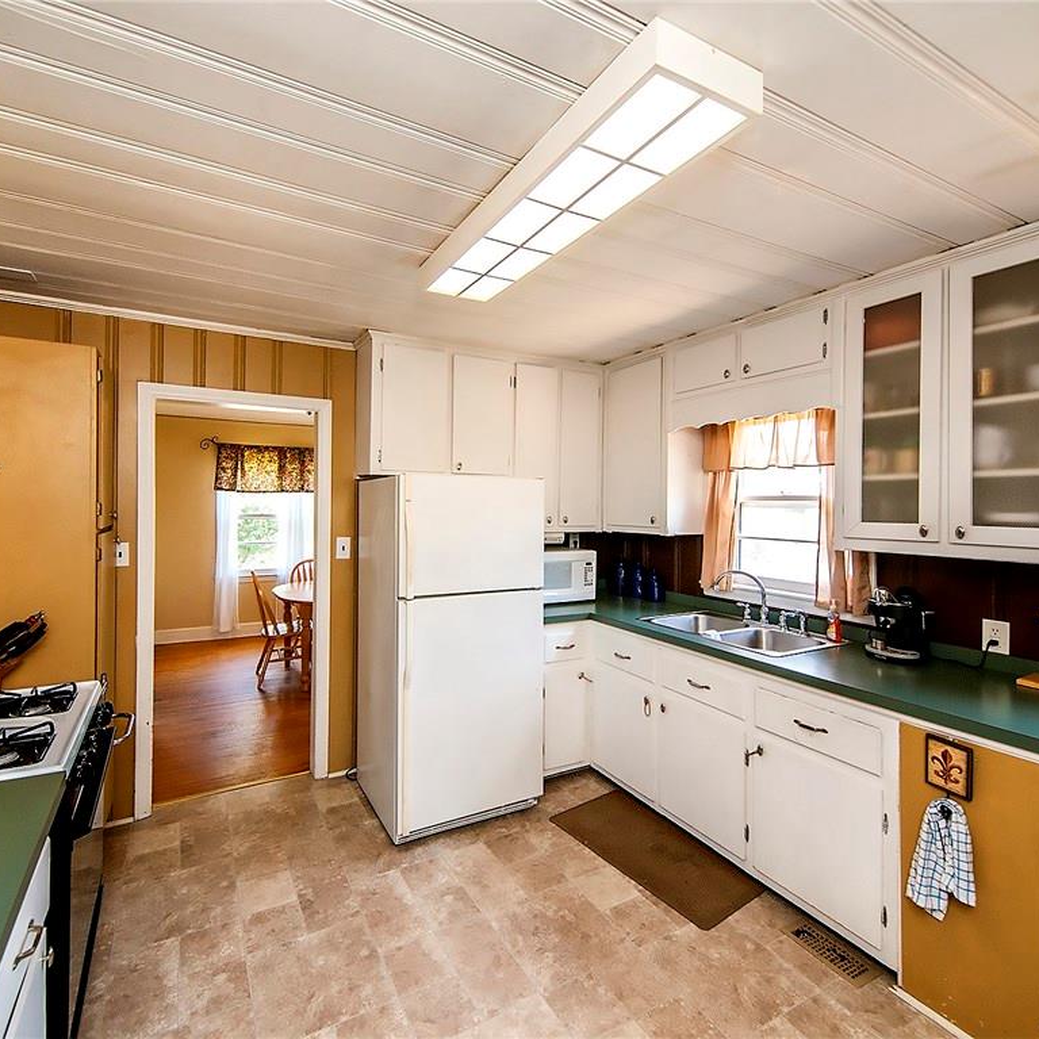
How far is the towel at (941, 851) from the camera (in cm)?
161.4
